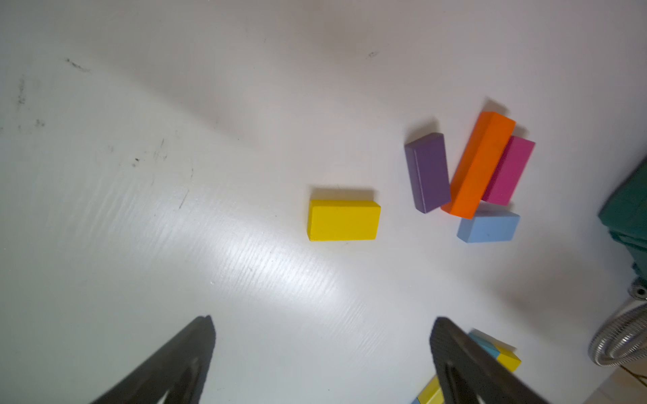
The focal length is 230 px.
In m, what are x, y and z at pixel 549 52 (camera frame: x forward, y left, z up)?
(0.197, -0.197, 0.122)

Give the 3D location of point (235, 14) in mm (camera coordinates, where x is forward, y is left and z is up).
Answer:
(138, 54, 107)

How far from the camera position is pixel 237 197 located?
0.174m

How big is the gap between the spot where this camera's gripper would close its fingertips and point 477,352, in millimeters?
55

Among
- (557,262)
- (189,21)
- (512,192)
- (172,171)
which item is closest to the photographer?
(189,21)

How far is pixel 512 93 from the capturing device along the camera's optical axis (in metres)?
0.201

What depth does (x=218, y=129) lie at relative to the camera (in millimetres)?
156

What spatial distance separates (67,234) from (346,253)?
20.8cm

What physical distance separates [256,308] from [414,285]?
0.166m

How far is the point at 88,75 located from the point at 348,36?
0.161 metres

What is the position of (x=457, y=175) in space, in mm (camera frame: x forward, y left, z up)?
(209, -125, 22)

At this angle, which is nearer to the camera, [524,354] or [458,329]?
[458,329]

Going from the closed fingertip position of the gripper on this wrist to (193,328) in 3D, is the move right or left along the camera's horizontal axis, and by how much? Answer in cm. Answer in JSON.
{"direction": "left", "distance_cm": 4.8}

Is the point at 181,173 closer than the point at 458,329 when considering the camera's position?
No

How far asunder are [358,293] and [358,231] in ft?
0.253

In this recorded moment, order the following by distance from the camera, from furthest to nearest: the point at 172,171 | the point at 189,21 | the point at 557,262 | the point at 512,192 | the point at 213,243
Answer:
the point at 557,262 > the point at 512,192 > the point at 213,243 > the point at 172,171 > the point at 189,21

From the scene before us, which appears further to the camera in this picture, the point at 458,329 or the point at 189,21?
the point at 189,21

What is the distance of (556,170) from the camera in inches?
9.61

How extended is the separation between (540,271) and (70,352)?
0.505 meters

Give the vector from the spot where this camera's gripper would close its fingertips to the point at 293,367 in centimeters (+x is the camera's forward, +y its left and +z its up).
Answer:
(15.2, 3.2, -12.1)

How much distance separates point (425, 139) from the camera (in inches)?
7.40

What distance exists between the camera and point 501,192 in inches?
8.52

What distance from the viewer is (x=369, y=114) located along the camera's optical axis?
177 mm

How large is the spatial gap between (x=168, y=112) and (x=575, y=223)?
1.453 ft

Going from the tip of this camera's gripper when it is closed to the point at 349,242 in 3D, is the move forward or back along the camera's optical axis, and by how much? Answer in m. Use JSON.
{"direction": "forward", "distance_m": 0.114}

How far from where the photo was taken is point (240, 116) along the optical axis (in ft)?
0.513

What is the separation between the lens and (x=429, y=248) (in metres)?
0.234
